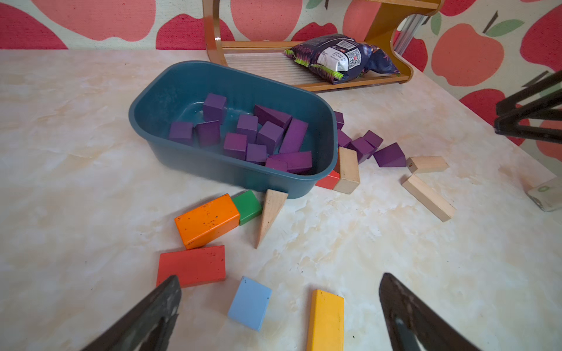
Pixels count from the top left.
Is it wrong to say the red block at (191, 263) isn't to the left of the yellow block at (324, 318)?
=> yes
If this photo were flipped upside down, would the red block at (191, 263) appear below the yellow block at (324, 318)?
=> yes
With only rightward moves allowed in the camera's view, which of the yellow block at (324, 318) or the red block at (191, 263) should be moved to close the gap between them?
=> the red block
